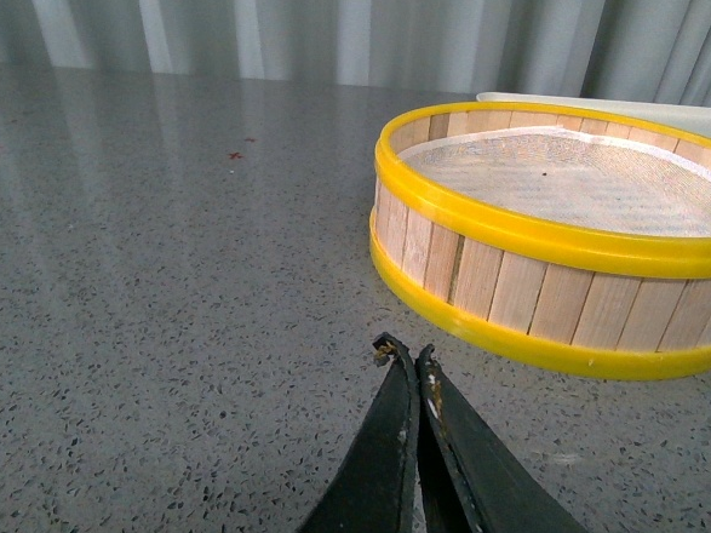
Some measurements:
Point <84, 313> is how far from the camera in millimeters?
230
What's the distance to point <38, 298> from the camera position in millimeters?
240
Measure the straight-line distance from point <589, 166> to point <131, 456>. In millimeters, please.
343
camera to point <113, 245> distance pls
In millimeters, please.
288
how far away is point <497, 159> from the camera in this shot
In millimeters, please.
358
